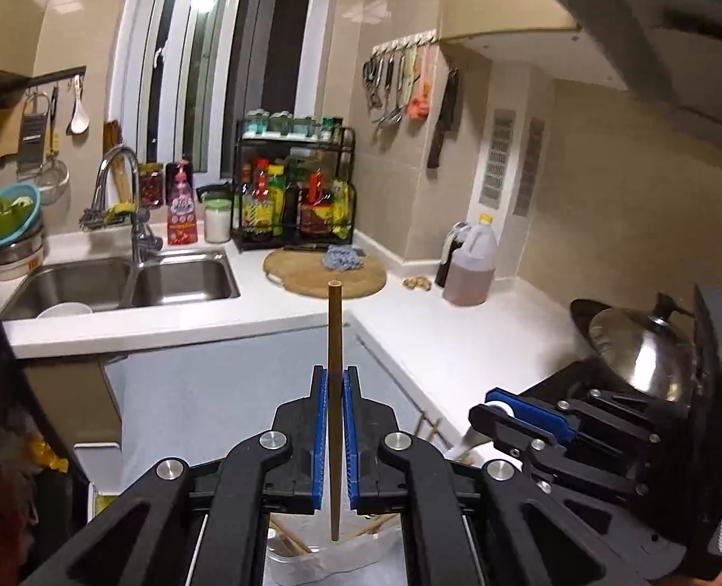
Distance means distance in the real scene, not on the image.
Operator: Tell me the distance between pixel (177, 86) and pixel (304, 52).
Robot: 19in
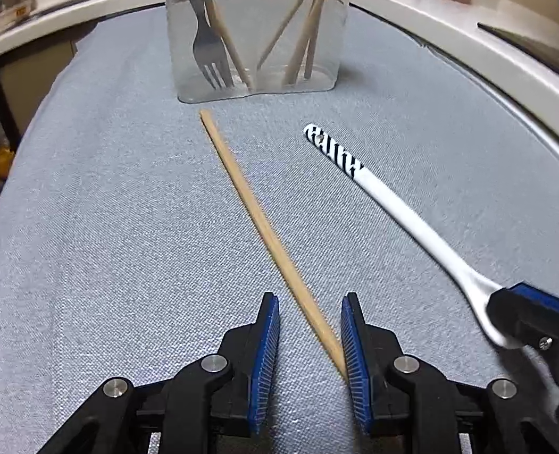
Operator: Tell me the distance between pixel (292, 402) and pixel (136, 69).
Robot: 14in
